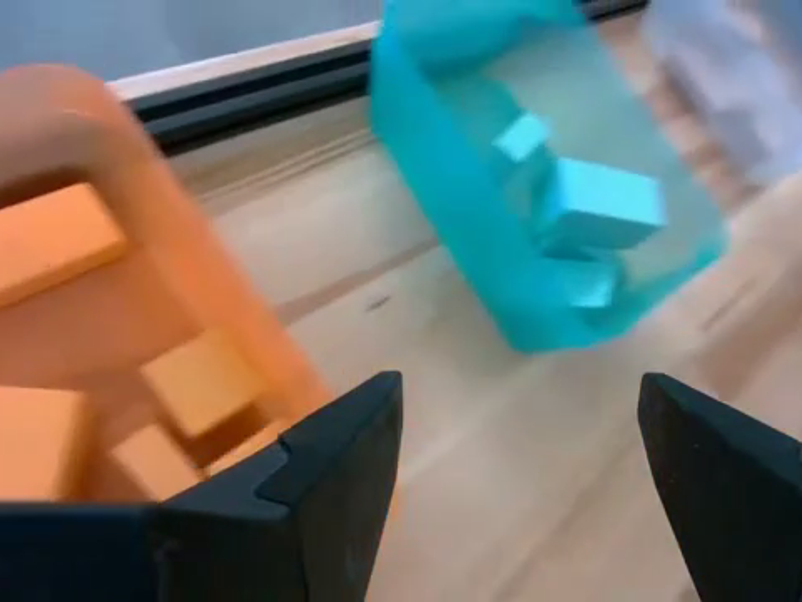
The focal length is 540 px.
Would a 4.6 cm advance of the TCP along its approach vector fall short of the translucent orange bin near (59, 318)?

yes

Sideways adjustment for the translucent orange bin near (59, 318), in centimeters? Leave out the unit. Positive means right.

-17.3

